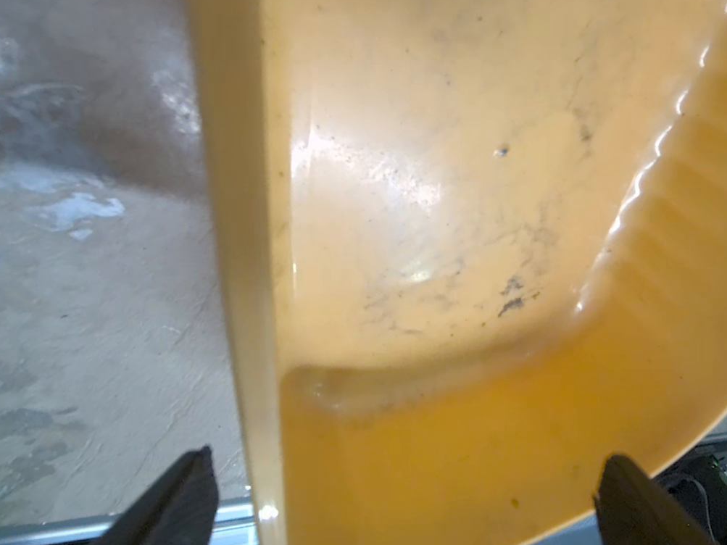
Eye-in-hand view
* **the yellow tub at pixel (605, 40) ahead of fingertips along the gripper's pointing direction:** 7.9 centimeters
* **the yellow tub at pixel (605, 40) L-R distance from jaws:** right 5.2 centimeters
